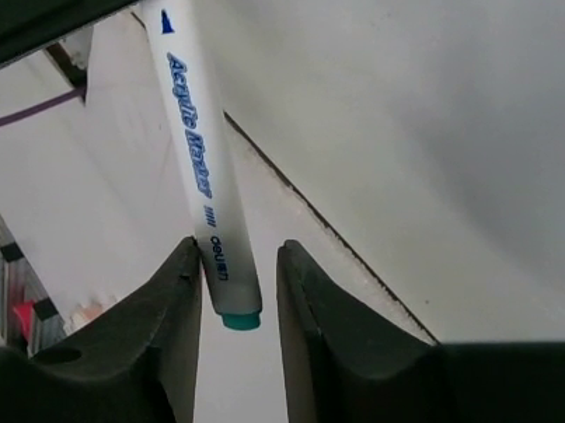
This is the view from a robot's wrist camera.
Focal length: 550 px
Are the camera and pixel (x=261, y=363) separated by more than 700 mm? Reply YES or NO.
NO

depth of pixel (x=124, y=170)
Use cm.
48.6

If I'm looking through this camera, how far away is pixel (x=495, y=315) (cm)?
27.6

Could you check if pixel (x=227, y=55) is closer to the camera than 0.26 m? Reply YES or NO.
NO

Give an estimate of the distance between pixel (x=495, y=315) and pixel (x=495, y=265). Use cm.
2.7

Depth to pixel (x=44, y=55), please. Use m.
0.525

